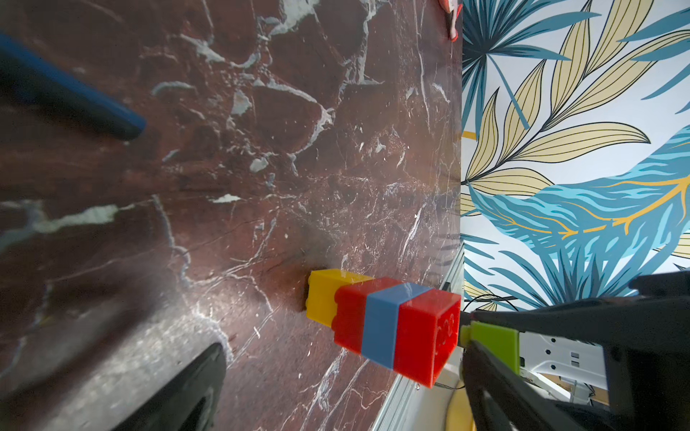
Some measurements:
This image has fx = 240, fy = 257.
Prompt: What's the distance to pixel 210,20 from the camera position?
[1] 0.118 m [2] 0.029 m [3] 0.058 m [4] 0.014 m
Response: 1

Prompt: What's the range from the camera to pixel 375,144?
[1] 0.259 m [2] 0.171 m
Response: 1

Prompt: How much farther from the camera is pixel 540,108 than pixel 355,51?
[1] 0.168 m [2] 0.483 m [3] 0.239 m [4] 0.340 m
Response: 4

Prompt: Which object has the greater depth, pixel 581,100 or pixel 382,228?
[1] pixel 581,100 [2] pixel 382,228
Response: 1

Prompt: How far apart are pixel 540,108 and pixel 382,228 in real space, point to point?
[1] 0.990 m [2] 0.302 m [3] 0.547 m [4] 1.792 m
Response: 3

Prompt: How far away from the viewer does pixel 514,40 sit?
[1] 1.341 m [2] 0.859 m [3] 2.095 m [4] 0.550 m
Response: 4

